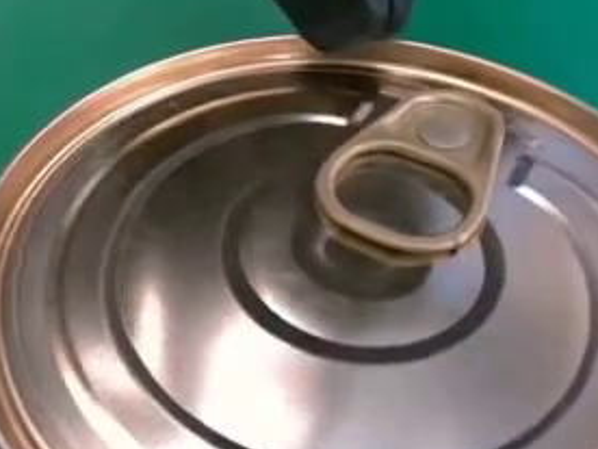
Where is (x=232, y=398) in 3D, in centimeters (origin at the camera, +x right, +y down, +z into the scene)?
(-0.7, 1.8, 7.2)

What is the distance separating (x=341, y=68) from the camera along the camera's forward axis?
0.351ft

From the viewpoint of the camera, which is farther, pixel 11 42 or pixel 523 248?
pixel 11 42

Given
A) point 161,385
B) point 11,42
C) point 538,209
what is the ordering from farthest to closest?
point 11,42, point 538,209, point 161,385

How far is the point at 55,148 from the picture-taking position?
92 millimetres

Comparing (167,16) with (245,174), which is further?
(167,16)

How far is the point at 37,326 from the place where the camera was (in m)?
0.075

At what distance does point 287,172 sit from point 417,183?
0.055ft

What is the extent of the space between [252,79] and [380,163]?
0.081 ft

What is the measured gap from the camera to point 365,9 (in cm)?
10.4

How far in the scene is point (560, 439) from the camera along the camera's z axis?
2.80 inches

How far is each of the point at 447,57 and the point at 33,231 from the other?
6.4cm

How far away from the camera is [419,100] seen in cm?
10.0

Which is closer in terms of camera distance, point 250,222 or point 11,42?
point 250,222

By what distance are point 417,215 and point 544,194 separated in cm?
1.9

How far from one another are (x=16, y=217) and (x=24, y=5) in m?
0.143

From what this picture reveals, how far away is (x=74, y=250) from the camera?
0.083 m

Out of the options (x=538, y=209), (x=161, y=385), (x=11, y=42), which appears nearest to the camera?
(x=161, y=385)

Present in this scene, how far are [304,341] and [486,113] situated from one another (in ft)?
0.145

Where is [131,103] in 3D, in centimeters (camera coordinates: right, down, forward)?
(-2.4, -1.7, 9.9)

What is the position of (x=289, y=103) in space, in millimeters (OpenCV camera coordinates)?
(-2, -17, 103)

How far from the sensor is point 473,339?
7.8 cm

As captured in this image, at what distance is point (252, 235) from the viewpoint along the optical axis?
8.6cm
